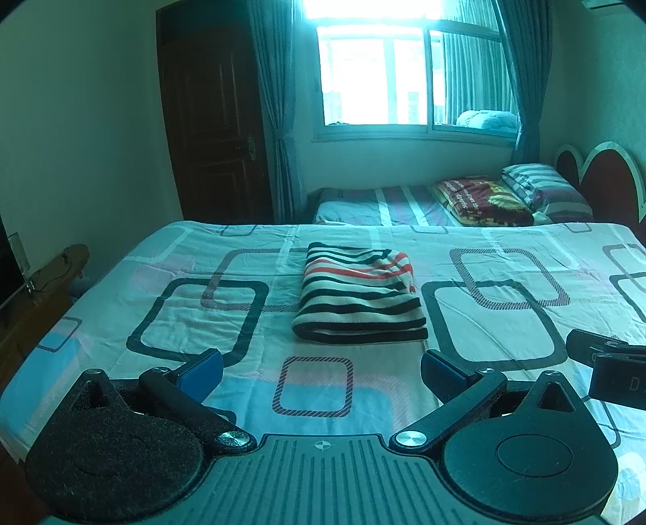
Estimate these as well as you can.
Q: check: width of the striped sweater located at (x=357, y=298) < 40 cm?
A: Yes
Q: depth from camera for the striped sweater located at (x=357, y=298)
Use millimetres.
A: 499 mm
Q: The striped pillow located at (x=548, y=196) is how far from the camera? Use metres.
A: 1.39 m
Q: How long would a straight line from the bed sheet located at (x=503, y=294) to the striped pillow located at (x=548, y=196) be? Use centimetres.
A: 138 cm
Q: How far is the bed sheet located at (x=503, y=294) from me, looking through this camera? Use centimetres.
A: 56 cm
